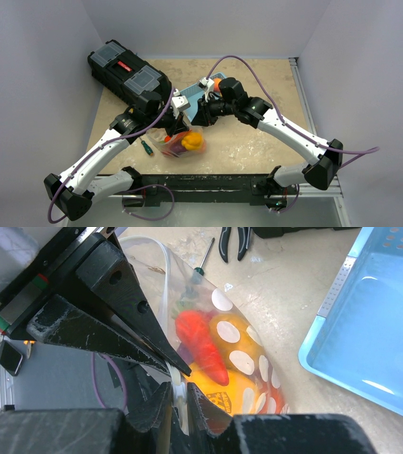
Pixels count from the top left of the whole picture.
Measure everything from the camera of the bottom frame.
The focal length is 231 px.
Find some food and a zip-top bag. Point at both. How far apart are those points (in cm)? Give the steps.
Food: pixel (200, 340), depth ≈ 21.9 cm
Zip-top bag: pixel (243, 361), depth ≈ 23.4 cm
Offset across the image ≈ 5.0 cm
Depth offset = 23.4 - 21.9 = 1.5 cm
Total distance = sqrt(offset across the image^2 + depth offset^2) = sqrt(5.0^2 + 1.5^2) = 5.2 cm
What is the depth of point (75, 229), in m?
0.10
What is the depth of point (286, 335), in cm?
36.4
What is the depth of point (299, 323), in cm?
35.8
